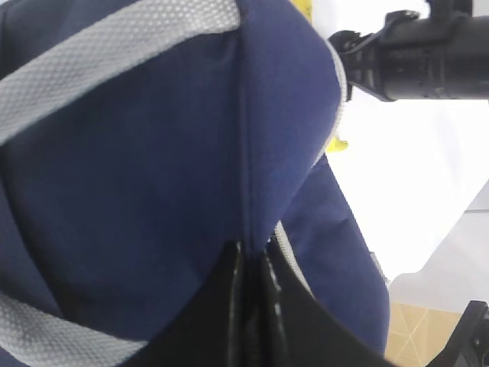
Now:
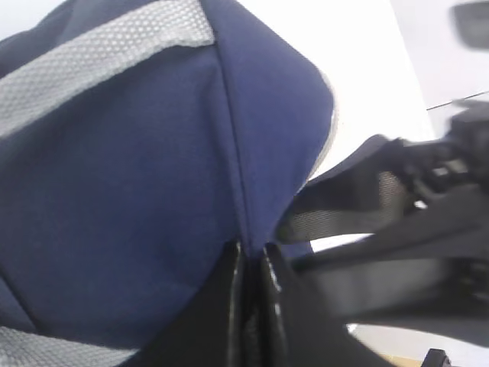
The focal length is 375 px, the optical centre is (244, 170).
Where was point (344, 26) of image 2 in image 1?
out of view
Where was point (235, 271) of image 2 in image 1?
on the gripper
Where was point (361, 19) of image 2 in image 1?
out of view
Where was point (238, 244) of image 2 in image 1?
on the gripper
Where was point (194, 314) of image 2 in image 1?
on the gripper
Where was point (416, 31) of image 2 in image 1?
out of view
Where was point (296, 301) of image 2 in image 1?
on the gripper
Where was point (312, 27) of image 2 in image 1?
out of view
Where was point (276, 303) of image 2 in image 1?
on the gripper
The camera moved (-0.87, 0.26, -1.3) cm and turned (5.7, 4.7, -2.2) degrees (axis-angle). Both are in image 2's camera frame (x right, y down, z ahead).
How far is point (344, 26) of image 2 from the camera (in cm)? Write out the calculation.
In image 1: out of view, so can't triangulate
Depth ≈ 58.3 cm
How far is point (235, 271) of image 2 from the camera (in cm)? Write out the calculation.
In image 1: it moves with the camera, so can't triangulate
Depth ≈ 9.5 cm
